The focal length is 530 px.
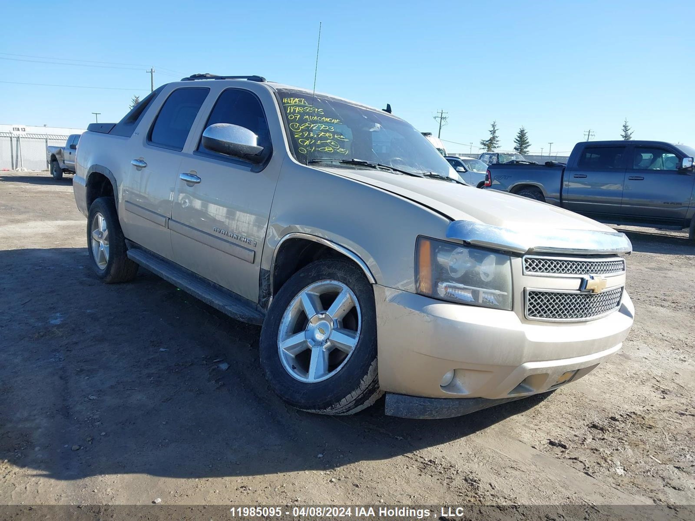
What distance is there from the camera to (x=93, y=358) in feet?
11.8

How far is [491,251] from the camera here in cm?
246

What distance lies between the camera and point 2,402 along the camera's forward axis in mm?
2947

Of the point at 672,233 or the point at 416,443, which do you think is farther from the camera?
the point at 672,233

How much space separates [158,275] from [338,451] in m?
2.48

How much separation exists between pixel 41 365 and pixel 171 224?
1317mm

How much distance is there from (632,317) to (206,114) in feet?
10.8

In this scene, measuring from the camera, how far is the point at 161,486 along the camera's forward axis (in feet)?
7.57

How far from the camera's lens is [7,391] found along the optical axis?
10.1ft

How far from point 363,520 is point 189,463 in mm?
870

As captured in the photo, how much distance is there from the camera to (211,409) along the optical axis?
2988 millimetres

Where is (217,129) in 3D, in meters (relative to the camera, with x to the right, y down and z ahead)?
(-0.81, -0.81, 3.30)

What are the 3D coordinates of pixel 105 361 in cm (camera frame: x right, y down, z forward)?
(-162, 68, 355)

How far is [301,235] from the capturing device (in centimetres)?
300

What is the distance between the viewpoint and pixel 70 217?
391 inches

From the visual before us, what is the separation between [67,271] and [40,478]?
156 inches

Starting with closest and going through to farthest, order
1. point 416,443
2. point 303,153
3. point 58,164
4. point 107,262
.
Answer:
point 416,443
point 303,153
point 107,262
point 58,164

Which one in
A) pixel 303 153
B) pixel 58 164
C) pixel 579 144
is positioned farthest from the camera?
pixel 58 164

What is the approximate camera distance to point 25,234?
7.83 m

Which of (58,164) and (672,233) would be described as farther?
(58,164)

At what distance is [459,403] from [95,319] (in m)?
3.15

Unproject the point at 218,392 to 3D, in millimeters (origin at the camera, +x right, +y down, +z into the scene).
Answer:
(-776, 797, 3188)

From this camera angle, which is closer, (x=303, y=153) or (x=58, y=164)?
(x=303, y=153)
